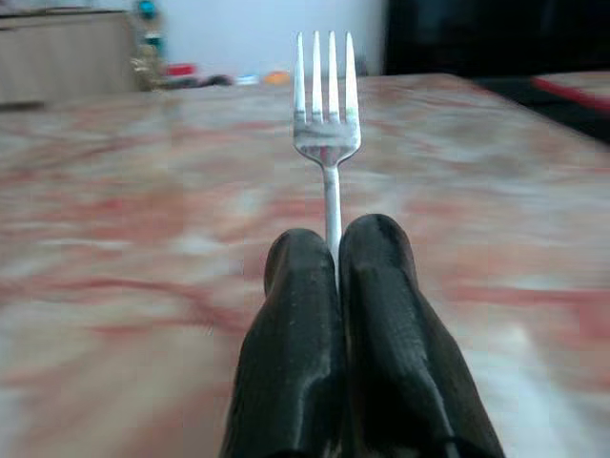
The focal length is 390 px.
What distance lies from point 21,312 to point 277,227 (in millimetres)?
176

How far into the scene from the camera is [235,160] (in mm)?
444

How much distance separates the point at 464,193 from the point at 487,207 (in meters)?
0.03

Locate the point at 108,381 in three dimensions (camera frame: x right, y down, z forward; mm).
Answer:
(-99, 74, 192)

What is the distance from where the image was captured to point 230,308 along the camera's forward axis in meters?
0.23

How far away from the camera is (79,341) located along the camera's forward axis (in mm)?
217

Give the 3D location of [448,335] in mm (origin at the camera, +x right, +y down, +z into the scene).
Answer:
(23, 18, 65)

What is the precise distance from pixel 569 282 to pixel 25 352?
1.034 ft

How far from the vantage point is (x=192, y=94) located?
2.765ft

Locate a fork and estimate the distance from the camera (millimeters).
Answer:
(327, 123), 135 millimeters

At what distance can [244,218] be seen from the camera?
0.33m

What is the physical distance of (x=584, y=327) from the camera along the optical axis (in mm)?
204

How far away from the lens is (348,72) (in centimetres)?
15.7

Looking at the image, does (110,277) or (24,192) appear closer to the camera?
(110,277)

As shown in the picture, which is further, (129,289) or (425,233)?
(425,233)

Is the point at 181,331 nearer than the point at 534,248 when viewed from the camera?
Yes

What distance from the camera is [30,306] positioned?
0.24 meters

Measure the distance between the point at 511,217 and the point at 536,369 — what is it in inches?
6.18
